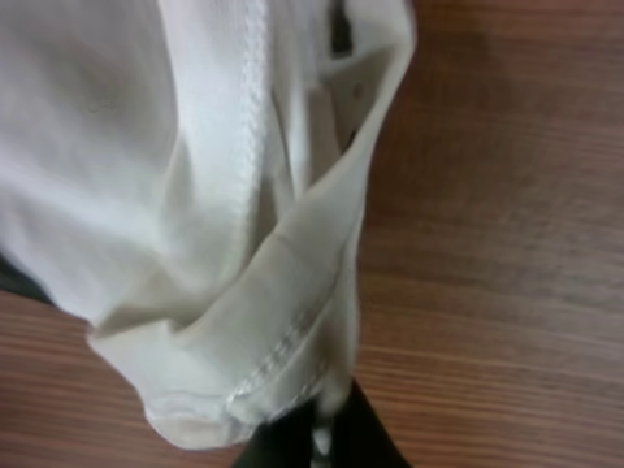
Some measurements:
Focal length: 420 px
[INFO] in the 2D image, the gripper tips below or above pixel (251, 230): Below
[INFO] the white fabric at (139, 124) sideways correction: Left: 62 mm
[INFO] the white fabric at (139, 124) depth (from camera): 139 mm
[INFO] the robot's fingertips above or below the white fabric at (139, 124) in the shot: Below
